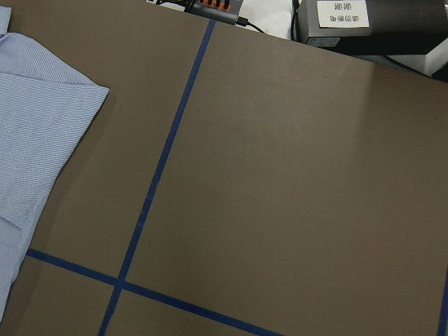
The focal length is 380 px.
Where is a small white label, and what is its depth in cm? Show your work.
Position in the image: (334, 13)
Opposite edges: (318, 13), (367, 13)
Apparent span = 367 - 318 = 49 px
Actual span ≈ 8.0 cm
Distance from the camera = focal length × actual span / apparent span = 380 × 8.0 / 49 = 62.0 cm
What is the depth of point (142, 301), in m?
0.480
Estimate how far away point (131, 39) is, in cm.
57.2
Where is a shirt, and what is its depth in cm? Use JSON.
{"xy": [11, 111], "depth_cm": 54.6}
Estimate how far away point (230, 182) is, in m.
0.516
